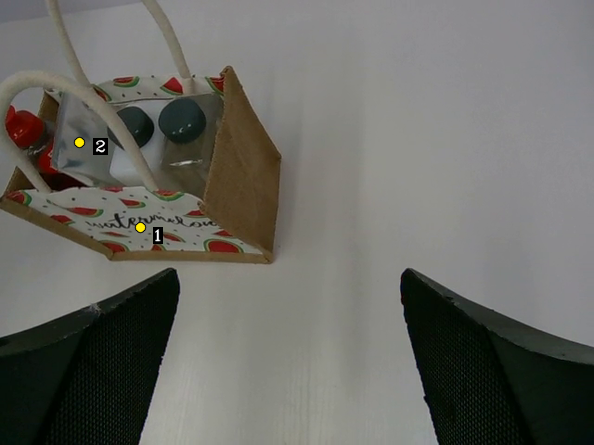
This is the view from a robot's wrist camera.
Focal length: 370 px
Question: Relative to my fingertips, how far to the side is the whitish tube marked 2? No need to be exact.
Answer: 7in to the left

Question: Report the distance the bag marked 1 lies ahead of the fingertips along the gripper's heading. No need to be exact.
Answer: about 6in

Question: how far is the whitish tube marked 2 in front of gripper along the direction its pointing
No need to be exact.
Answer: about 6in

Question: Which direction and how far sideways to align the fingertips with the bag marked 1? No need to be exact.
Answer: 6in to the left

